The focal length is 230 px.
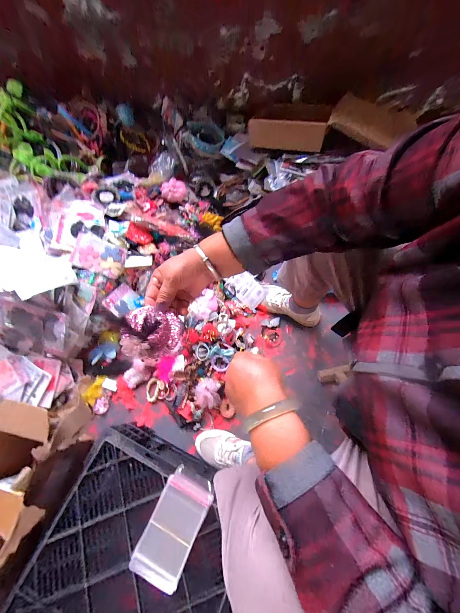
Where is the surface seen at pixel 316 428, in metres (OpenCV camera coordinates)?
(0.256, 0.363, 0.689)

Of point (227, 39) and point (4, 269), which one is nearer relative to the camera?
point (4, 269)

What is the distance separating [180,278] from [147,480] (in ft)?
1.535

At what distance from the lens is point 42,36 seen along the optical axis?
1.014 metres

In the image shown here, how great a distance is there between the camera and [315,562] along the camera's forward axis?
0.638 ft

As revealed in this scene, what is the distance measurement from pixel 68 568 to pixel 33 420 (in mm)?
299

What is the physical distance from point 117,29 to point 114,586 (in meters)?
1.762

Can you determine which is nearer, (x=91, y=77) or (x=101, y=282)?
(x=101, y=282)

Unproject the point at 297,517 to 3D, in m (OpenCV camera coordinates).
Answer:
(0.061, 0.191, 0.210)

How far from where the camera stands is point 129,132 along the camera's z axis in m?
1.017

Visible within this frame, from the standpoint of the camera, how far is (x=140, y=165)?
109.8 cm

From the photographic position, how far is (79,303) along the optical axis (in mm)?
684

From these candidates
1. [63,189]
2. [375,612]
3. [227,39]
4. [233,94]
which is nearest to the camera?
[375,612]

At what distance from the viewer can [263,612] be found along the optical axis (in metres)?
0.244

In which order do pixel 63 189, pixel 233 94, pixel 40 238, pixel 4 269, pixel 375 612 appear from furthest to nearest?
pixel 233 94, pixel 63 189, pixel 40 238, pixel 4 269, pixel 375 612

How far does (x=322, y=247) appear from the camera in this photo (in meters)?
0.328

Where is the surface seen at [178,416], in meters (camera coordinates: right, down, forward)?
(-0.155, 0.334, 0.701)

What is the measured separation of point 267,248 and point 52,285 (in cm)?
62.1

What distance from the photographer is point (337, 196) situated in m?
0.282

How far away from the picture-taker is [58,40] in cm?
103.4

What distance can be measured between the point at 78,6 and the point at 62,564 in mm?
1760

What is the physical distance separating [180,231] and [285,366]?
600 millimetres

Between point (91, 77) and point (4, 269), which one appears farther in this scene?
point (91, 77)
